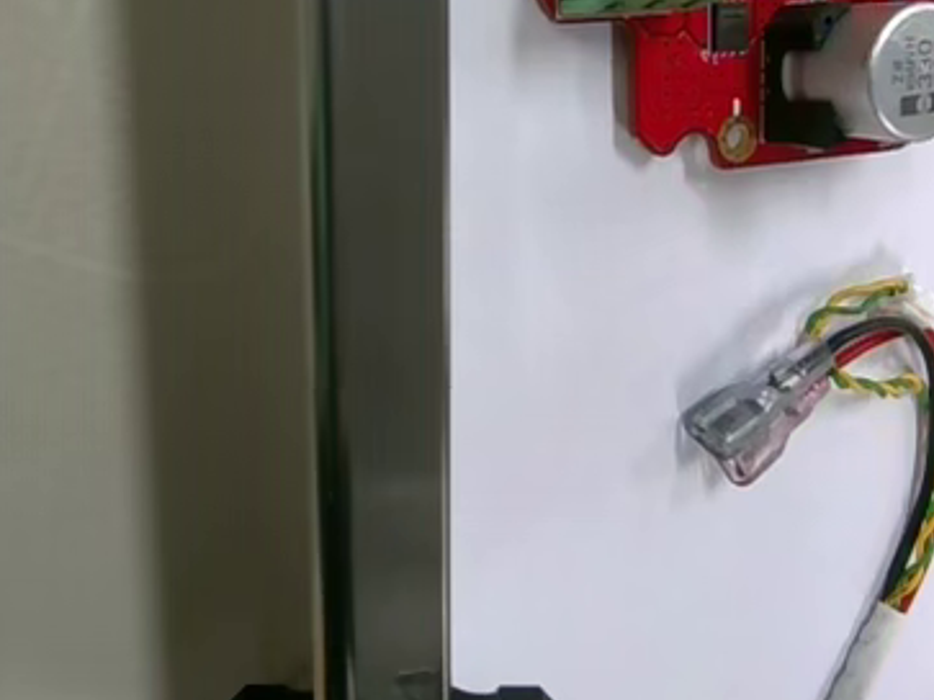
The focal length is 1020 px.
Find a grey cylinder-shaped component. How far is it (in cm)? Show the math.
Location: (883, 73)
Edges: (877, 3), (877, 140)
Apparent span = 140 - 3 = 137 px
Real span ≈ 1.5 cm
Depth = focal length × real span / apparent span = 1020 × 1.5 / 137 = 11.2 cm
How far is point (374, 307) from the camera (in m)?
0.079
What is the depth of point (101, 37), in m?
0.092
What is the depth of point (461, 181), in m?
0.113
